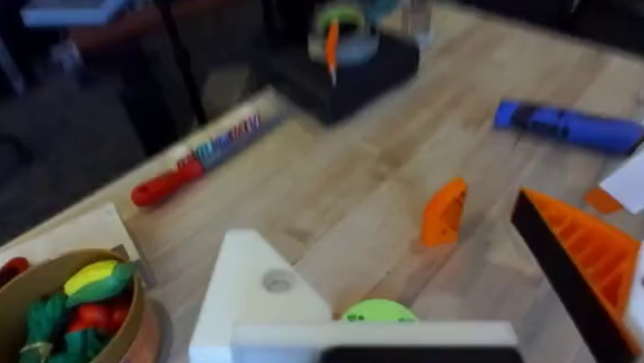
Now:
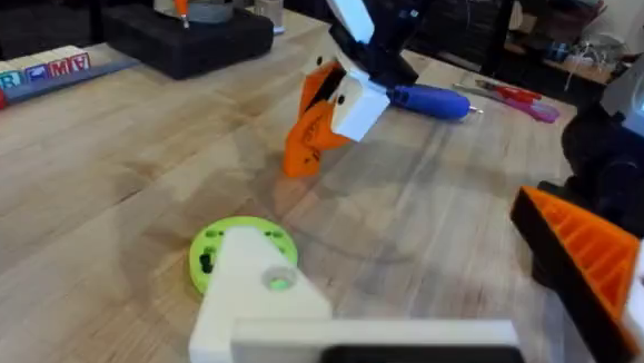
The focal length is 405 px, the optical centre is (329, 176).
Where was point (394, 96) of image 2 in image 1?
[549, 132]
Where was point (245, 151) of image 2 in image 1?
[386, 214]
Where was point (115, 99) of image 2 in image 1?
[278, 157]
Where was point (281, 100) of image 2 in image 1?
[425, 143]
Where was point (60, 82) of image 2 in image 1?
[239, 142]
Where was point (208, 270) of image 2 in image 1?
hidden
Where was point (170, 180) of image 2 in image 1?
[321, 250]
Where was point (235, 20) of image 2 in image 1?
[379, 56]
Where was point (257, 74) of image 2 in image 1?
[402, 108]
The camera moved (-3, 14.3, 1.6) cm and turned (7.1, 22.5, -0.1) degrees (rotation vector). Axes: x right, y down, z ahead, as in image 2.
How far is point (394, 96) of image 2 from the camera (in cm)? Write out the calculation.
Same point in image 1: (549, 132)
Lens distortion: small
Corrected for the turn = (549, 132) rotated by (-7.1, -22.5, 0.1) degrees = (371, 185)
Disparity in y = 185 - 96 = 89 px
Pixels from centre = 185 - 176 = 9 px
Depth = (focal length * move down - pixels from centre * move ahead) / disparity = (405 * 14.3 - 9 * 1.6) / 89 = (5791.5 - 14.4) / 89 = 5777.1 / 89 = 64.9 cm
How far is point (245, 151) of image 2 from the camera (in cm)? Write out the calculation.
Same point in image 1: (386, 214)
Lens distortion: small
Corrected for the turn = (386, 214) rotated by (-7.1, -22.5, 0.1) degrees = (224, 268)
Disparity in y = 268 - 151 = 117 px
Pixels from centre = 268 - 176 = 92 px
Depth = (focal length * move down - pixels from centre * move ahead) / disparity = (405 * 14.3 - 92 * 1.6) / 117 = (5791.5 - 147.2) / 117 = 5644.3 / 117 = 48.2 cm
